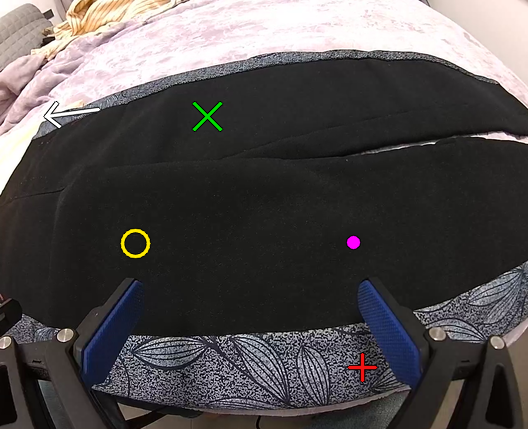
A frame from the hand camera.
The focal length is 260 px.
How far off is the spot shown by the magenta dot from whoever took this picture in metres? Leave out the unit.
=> 0.154
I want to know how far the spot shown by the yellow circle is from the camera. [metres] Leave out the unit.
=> 0.152
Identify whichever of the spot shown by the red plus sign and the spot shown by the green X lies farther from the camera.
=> spot shown by the green X
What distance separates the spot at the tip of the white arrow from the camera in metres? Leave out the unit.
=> 0.353
